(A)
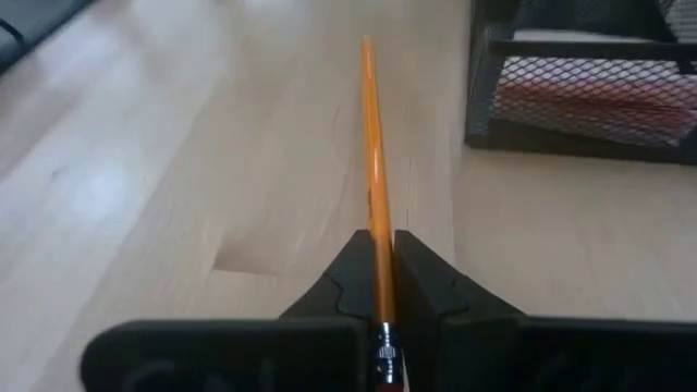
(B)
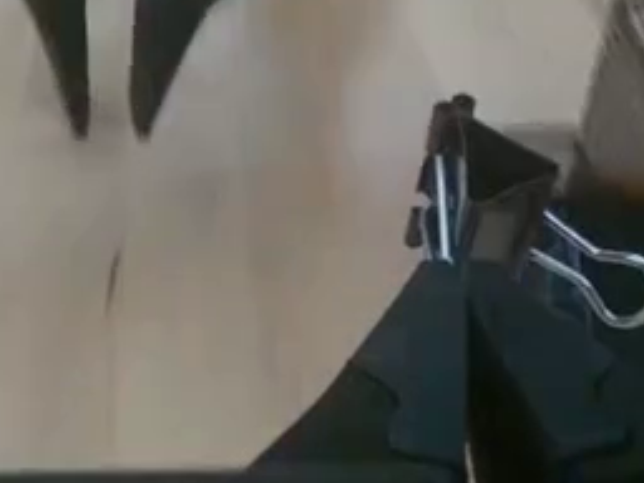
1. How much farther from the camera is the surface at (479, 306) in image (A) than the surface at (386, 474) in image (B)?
26 mm.
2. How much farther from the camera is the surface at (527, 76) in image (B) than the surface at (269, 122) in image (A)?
184 mm.
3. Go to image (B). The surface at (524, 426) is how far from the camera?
70 mm.
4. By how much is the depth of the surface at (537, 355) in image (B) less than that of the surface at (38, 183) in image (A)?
117 mm.
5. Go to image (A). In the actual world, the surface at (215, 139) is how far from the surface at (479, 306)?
173 mm.
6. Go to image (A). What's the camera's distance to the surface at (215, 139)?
196 mm.
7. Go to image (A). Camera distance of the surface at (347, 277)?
73 mm.
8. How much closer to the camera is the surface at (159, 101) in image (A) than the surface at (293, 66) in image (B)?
163 mm.
